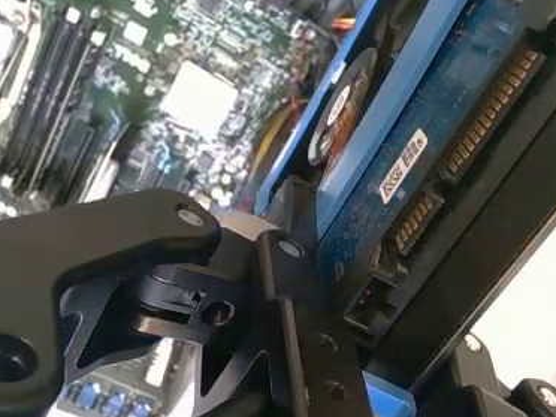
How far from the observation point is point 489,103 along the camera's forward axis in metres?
0.098

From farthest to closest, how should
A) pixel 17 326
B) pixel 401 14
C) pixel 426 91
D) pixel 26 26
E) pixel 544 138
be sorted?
pixel 26 26
pixel 401 14
pixel 426 91
pixel 544 138
pixel 17 326

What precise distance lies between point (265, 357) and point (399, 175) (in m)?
0.045

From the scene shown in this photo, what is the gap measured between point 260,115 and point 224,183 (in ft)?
0.211

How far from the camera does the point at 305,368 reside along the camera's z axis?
0.083 meters

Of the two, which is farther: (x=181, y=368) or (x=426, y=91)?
(x=181, y=368)

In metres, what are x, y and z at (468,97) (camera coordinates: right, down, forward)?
(0.033, -0.019, 0.101)

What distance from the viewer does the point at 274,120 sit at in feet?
1.379

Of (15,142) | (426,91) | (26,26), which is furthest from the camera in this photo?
(15,142)

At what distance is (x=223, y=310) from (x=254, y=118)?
1.226 feet

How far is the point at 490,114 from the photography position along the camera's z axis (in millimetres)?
98

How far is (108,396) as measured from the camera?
0.458 metres

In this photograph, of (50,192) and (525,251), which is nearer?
(525,251)

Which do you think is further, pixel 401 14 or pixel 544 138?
pixel 401 14

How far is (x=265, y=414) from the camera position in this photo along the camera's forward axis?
0.081 metres

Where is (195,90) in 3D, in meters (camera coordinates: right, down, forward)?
(-0.062, -0.089, 0.467)

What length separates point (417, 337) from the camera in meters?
0.110

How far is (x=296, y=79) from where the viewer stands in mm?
463

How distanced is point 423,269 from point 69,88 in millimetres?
421

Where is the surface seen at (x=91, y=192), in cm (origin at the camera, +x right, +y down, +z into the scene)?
(-13.2, -1.1, 43.7)

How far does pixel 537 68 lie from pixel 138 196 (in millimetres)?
70

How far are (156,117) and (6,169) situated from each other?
5.26 inches

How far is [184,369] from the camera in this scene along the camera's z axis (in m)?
0.468
